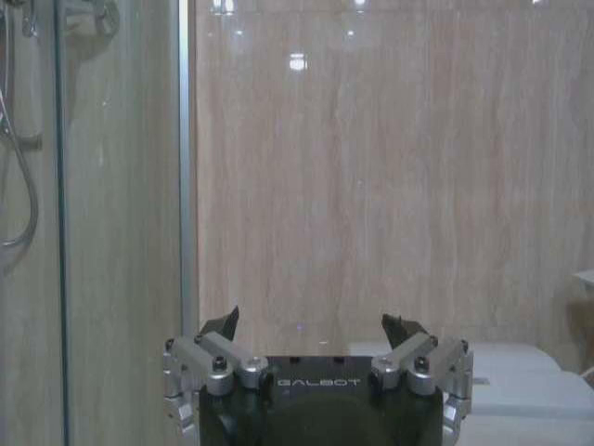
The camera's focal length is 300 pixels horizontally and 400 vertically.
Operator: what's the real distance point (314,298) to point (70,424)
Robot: 49.8 cm.
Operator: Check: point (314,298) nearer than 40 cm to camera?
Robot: No.
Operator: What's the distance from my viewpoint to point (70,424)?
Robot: 38.8 cm.
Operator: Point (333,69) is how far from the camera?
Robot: 73.8 cm.
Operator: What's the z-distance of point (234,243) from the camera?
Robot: 75.9 cm.
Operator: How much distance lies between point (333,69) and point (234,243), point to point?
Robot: 40.8 cm.
